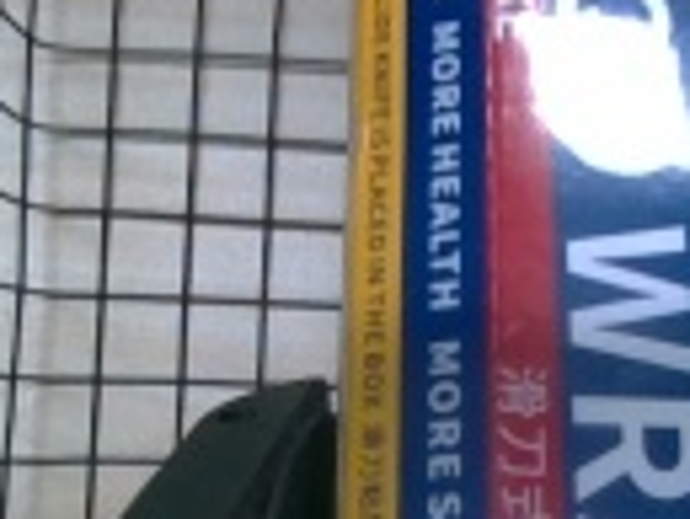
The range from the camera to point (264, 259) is 7.6 inches.
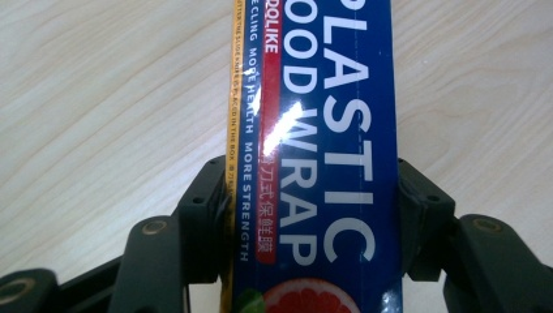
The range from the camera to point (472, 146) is 6.3 inches.
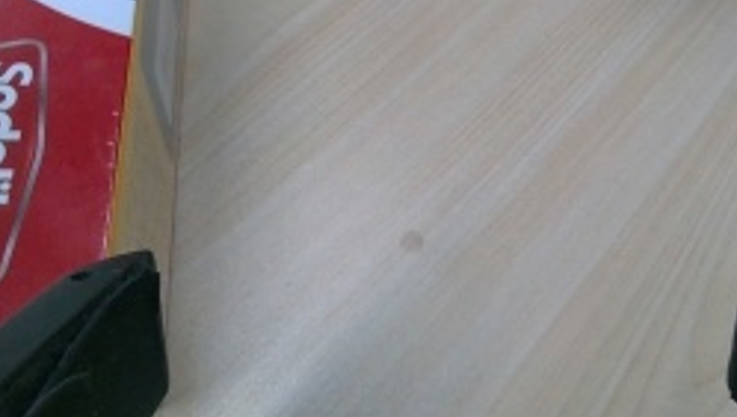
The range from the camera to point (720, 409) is 6.3 inches.
